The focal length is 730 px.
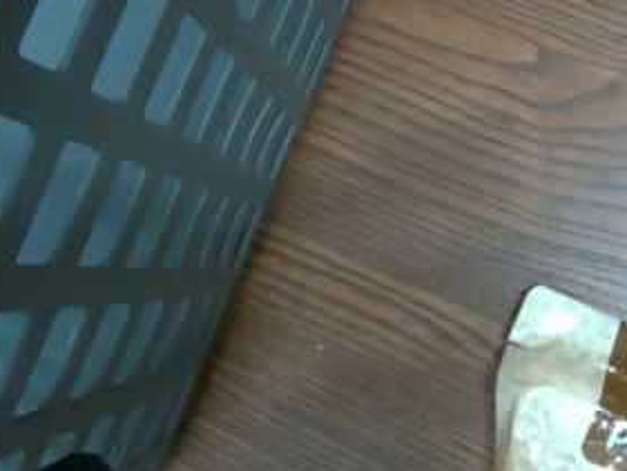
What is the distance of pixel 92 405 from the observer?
218 mm

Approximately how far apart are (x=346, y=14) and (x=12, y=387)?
0.686ft

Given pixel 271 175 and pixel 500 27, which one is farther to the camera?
pixel 500 27

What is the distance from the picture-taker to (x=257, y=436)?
1.112 ft

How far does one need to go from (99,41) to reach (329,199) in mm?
195

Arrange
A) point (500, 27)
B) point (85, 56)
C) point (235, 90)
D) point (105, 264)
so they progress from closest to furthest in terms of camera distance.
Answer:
point (85, 56) < point (105, 264) < point (235, 90) < point (500, 27)

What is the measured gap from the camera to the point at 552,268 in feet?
1.02

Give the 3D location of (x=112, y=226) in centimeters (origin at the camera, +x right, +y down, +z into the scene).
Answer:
(-4.7, -0.2, 18.7)

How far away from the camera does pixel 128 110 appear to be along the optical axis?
17.3 centimetres

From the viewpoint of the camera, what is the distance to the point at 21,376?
6.87 inches

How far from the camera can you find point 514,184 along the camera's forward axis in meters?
0.32

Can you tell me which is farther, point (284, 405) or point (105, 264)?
point (284, 405)

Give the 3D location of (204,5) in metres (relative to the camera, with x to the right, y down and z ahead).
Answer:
(-0.025, -0.056, 0.186)

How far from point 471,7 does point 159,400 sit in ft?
0.71

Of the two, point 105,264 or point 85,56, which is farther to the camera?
point 105,264

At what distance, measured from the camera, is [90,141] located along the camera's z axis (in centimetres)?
16.3

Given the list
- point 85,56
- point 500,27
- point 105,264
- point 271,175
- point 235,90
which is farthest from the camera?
point 500,27

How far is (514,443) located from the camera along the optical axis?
0.943 feet

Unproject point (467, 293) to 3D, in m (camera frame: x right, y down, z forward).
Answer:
(0.069, 0.026, 0.320)

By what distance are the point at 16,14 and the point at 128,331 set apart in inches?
4.45

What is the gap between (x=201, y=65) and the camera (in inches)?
7.85
